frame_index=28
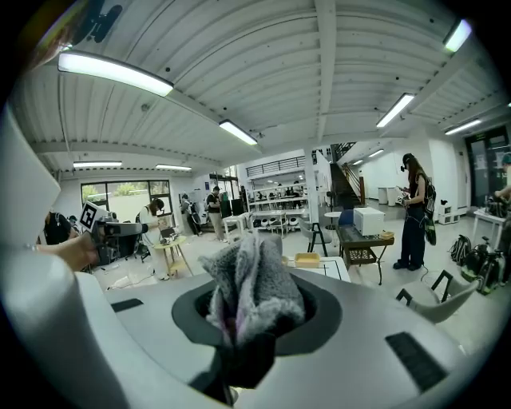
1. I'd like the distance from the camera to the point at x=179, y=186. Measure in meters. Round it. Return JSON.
{"value_m": 5.1}
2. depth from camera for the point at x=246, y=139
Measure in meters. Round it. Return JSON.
{"value_m": 2.5}
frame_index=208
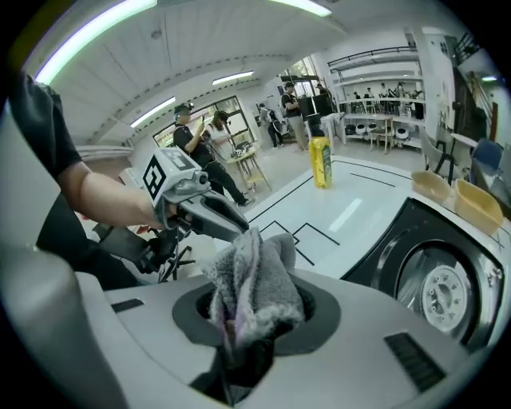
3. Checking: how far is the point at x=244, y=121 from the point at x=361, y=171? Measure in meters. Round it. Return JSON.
{"value_m": 5.6}
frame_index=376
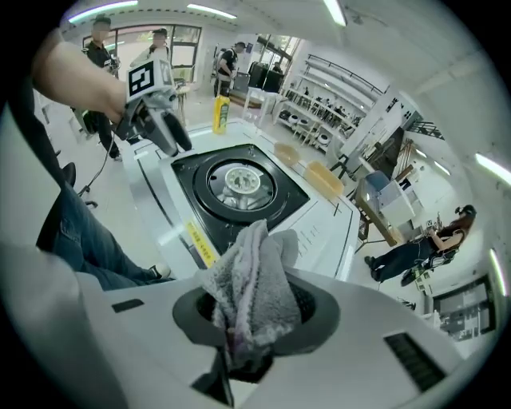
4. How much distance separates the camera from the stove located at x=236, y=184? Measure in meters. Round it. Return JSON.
{"value_m": 0.2}
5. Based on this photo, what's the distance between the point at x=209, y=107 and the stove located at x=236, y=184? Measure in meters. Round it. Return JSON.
{"value_m": 3.9}
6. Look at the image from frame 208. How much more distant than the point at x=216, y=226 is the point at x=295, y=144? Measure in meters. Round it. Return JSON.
{"value_m": 3.7}
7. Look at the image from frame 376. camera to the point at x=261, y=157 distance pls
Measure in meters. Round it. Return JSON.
{"value_m": 0.3}
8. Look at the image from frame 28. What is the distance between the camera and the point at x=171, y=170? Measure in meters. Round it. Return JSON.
{"value_m": 4.8}
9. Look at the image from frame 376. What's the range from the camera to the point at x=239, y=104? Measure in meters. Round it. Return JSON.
{"value_m": 3.2}
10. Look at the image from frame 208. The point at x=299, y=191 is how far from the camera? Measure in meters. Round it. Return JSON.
{"value_m": 0.4}
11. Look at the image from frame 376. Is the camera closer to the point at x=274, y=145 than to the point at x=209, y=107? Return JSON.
{"value": true}
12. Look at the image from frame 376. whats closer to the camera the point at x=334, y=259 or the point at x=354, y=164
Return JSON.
{"value": "point at x=334, y=259"}
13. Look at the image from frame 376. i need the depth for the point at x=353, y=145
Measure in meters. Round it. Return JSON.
{"value_m": 2.4}
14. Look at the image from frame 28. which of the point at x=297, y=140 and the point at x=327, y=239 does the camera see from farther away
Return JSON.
{"value": "point at x=297, y=140"}
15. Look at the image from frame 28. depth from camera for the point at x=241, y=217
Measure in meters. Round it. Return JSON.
{"value_m": 3.3}
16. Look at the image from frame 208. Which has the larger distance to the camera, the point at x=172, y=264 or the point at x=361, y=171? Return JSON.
{"value": "point at x=172, y=264"}
